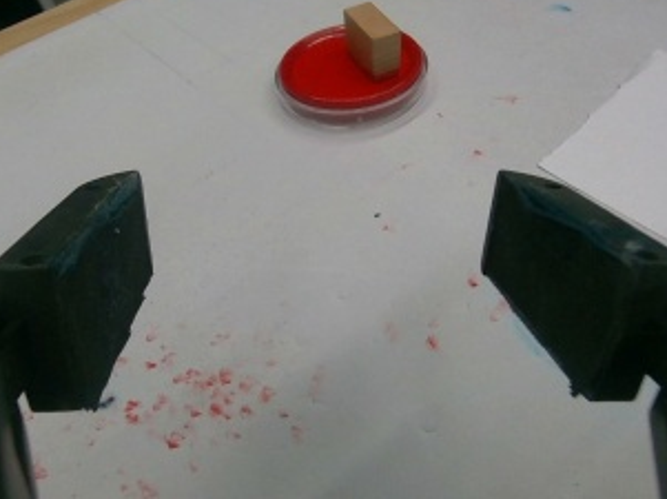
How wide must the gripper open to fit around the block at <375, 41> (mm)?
23 mm.
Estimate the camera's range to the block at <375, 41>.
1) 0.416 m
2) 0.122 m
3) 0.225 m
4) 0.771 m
3
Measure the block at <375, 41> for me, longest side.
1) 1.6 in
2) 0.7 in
1
